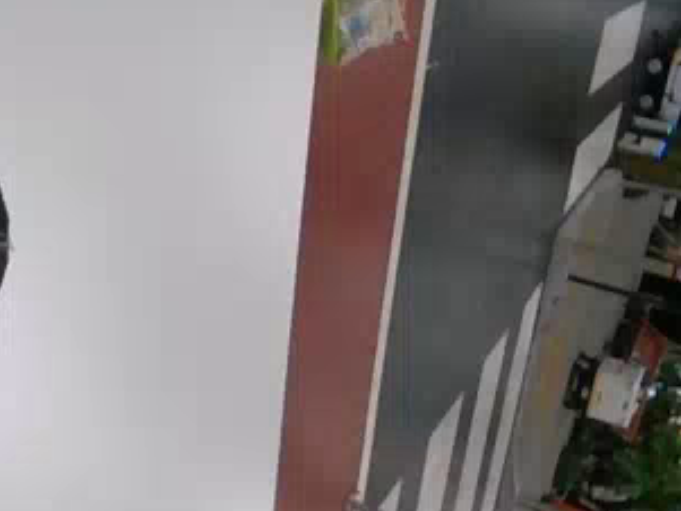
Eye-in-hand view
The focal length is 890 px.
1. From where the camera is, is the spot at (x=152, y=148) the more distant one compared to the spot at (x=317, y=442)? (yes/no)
No
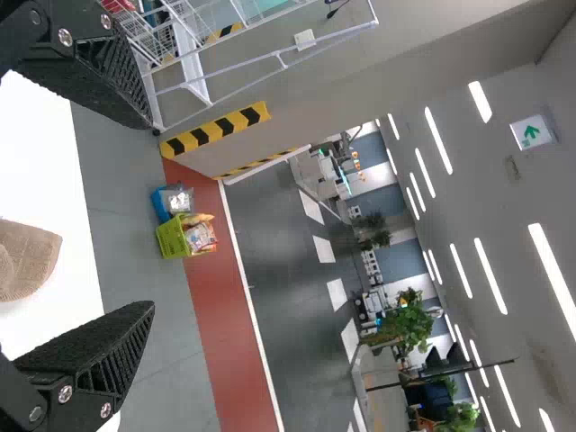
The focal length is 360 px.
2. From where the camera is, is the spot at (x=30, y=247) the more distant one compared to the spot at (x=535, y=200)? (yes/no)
No
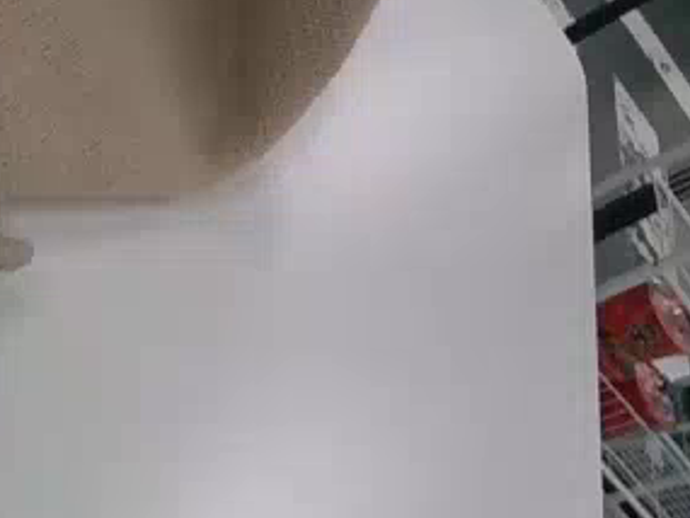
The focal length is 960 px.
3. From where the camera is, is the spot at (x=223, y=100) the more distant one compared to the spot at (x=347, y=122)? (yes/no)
No
